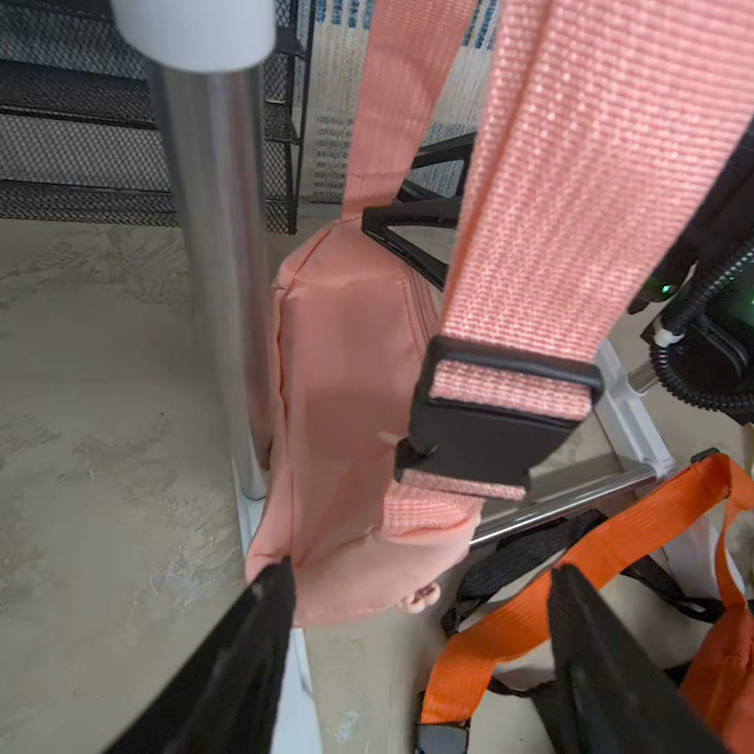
In the picture, is moving to the orange bag @ (732, 686) from the centre a move away from or towards the right edge?
Answer: Towards.
To push the orange bag @ (732, 686) aside, should the gripper travel along the left or right part of the frame?
Answer: Right.
